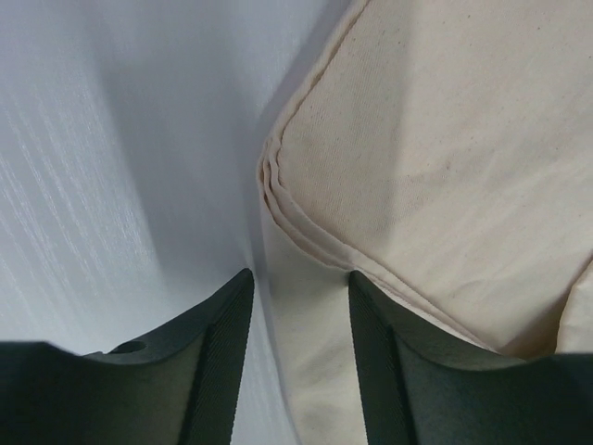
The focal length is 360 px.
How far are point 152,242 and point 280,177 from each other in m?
0.051

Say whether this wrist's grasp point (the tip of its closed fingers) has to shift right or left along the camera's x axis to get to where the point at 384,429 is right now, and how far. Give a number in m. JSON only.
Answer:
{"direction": "right", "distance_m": 0.021}

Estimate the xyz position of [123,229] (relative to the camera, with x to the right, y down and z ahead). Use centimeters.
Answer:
(-6.1, 0.1, 12.3)

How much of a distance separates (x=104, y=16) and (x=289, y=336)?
139mm

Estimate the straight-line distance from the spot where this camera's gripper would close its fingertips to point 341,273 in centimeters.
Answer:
1.9

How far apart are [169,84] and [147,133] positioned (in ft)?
0.053

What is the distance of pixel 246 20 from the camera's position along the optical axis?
0.101 metres

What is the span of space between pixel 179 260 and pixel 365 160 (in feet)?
0.257

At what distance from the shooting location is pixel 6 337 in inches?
5.22

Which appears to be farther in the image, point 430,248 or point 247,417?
point 247,417

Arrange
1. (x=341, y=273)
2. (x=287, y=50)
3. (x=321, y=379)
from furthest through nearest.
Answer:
(x=321, y=379), (x=341, y=273), (x=287, y=50)

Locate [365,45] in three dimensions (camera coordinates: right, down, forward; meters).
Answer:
(0.020, -0.056, 0.112)

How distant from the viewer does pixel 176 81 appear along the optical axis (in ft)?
0.342

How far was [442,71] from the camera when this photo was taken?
0.403ft

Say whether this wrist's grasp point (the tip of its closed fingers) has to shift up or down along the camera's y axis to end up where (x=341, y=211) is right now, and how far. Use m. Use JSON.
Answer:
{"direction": "up", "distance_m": 0.026}

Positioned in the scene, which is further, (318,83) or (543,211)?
(543,211)

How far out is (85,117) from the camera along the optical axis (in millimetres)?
103

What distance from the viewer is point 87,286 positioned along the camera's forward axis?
13.0 cm

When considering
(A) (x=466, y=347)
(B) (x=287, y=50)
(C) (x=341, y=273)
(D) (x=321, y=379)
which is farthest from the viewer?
(D) (x=321, y=379)

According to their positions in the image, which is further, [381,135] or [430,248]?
[430,248]

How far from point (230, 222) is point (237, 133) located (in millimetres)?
33

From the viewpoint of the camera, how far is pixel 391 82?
120 mm

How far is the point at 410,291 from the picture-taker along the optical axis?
17.4 centimetres

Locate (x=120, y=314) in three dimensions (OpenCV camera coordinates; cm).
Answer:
(-7.1, 3.5, 14.0)

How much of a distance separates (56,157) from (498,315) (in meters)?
0.222

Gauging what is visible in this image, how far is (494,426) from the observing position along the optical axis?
0.044 m

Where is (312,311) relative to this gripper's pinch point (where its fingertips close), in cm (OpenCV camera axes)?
(0.6, 1.9, 1.6)
